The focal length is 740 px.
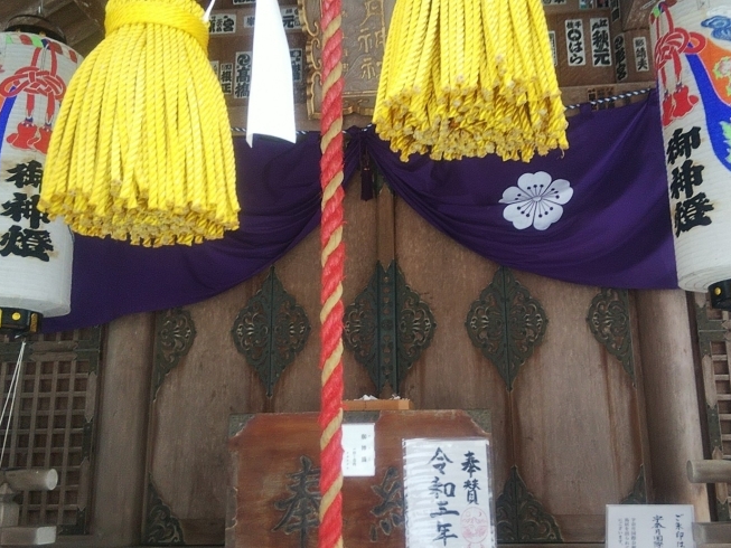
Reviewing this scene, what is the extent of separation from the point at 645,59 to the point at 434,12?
2.44m

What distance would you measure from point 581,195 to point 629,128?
39 centimetres

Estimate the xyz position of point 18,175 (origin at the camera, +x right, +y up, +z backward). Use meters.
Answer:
(-1.44, 0.41, -3.10)

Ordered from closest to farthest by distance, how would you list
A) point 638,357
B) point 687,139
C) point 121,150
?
point 121,150 < point 687,139 < point 638,357

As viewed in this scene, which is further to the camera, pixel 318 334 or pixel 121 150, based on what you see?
pixel 318 334

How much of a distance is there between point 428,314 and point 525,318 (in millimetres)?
483

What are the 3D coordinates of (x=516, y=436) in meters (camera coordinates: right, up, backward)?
(0.72, -0.78, -3.50)

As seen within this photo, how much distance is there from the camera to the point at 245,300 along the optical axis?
386cm

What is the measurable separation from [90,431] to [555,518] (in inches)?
91.0

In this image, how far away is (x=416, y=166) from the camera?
364 cm

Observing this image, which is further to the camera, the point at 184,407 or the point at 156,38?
the point at 184,407

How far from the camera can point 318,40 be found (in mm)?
3771

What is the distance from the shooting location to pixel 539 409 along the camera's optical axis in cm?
353

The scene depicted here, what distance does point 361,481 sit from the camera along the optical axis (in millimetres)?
2950

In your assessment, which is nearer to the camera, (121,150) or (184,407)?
(121,150)

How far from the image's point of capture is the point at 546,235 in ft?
11.4

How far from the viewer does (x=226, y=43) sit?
4102mm

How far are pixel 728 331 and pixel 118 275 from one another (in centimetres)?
299

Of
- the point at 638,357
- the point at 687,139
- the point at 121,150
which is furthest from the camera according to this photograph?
the point at 638,357

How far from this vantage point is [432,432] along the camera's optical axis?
3.00 meters

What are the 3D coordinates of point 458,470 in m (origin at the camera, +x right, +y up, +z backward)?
(0.37, -0.79, -2.94)

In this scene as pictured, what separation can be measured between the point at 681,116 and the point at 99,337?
2958 millimetres

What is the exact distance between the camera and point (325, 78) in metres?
1.36
